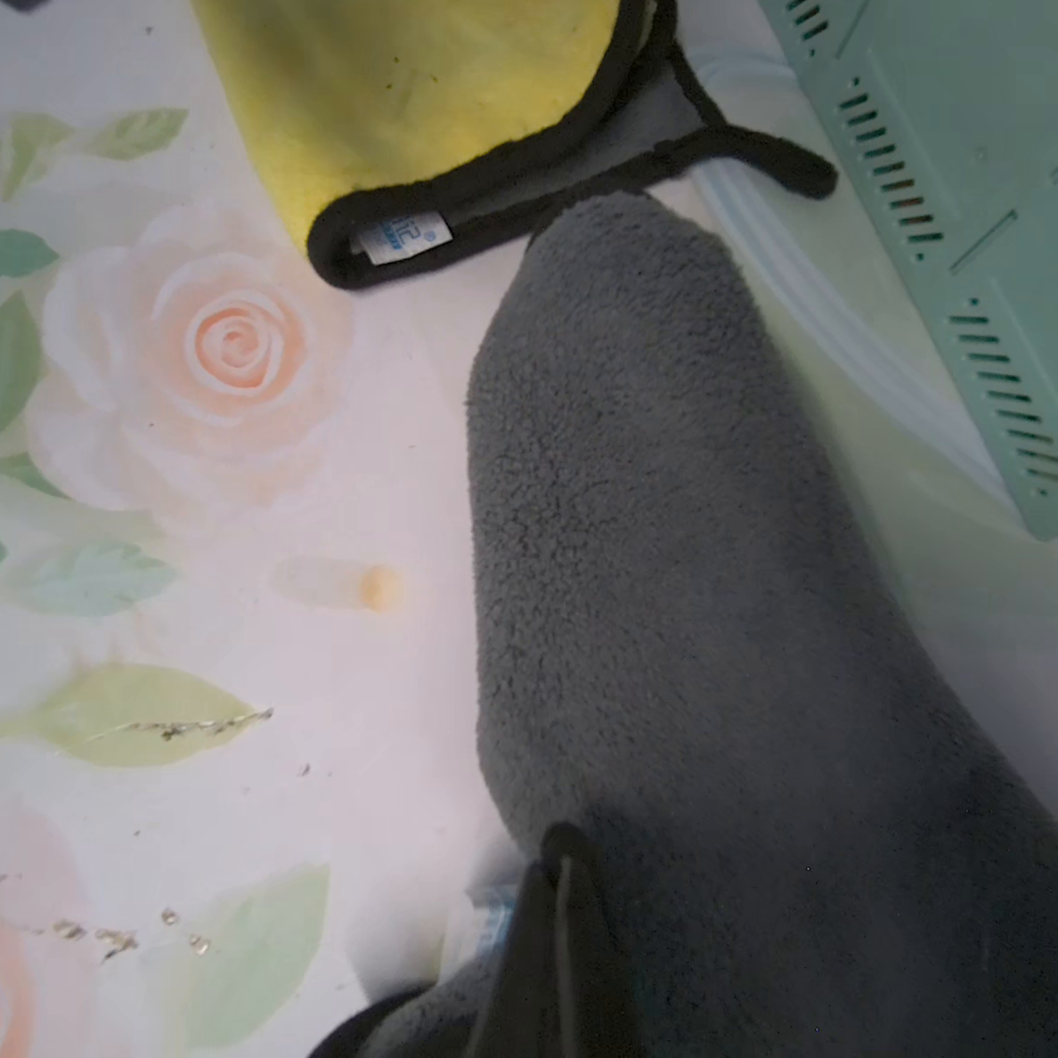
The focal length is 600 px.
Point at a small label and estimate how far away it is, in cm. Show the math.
Pixel: (403, 236)
Edges: (365, 251), (443, 220)
Size in pixels = √((443 - 365)² + (251 - 220)²) = 84 px
Physical size ≈ 2.6 cm
Distance from the camera = focal length × physical size / size in pixels = 600 × 2.6 / 84 = 18.6 cm
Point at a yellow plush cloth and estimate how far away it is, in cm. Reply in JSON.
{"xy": [380, 84], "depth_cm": 18.2}
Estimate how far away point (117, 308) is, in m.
0.18
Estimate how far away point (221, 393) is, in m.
0.18
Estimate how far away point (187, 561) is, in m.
0.17
